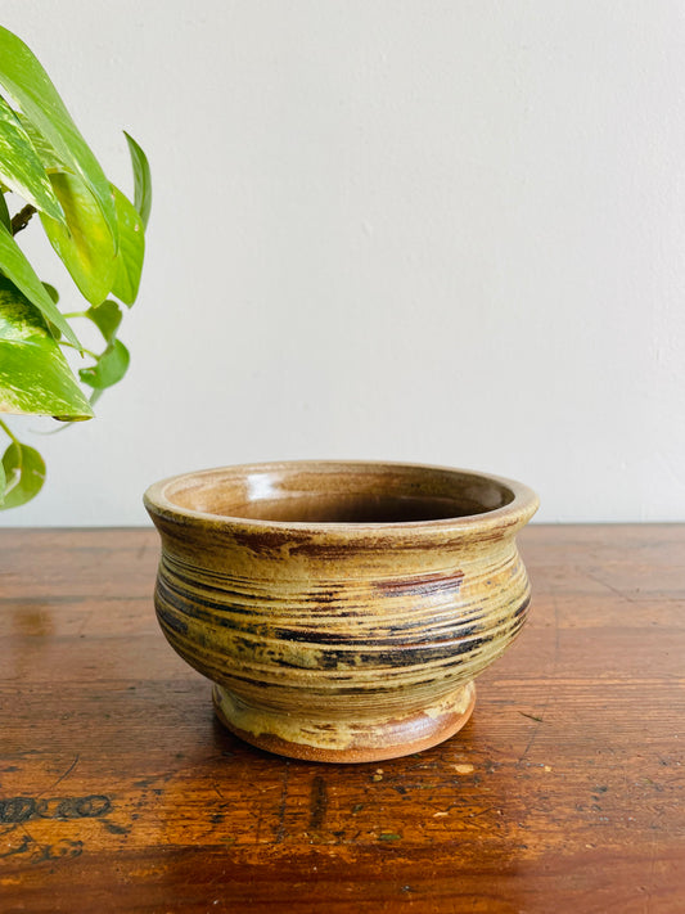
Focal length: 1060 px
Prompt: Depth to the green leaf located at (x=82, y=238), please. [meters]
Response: The camera is 0.364 meters from the green leaf located at (x=82, y=238).

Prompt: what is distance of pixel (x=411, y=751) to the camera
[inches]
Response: Maybe 16.6 inches.

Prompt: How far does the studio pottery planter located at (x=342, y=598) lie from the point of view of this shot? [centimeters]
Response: The studio pottery planter located at (x=342, y=598) sits about 38.1 centimeters away.

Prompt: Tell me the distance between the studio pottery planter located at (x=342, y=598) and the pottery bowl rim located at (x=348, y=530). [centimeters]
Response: Roughly 2.7 centimeters in a straight line.

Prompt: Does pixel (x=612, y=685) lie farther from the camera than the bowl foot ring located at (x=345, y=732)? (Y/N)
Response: Y

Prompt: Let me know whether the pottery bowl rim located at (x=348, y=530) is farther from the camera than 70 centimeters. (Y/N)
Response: N

